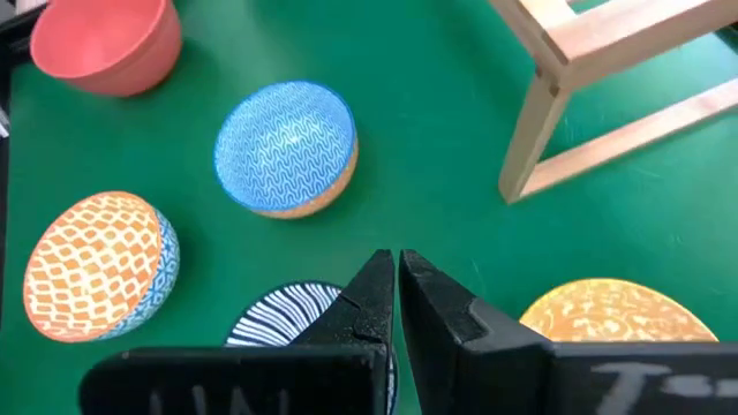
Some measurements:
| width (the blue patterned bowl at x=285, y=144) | 11.7 cm |
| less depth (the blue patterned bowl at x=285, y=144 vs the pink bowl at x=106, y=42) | The blue patterned bowl |
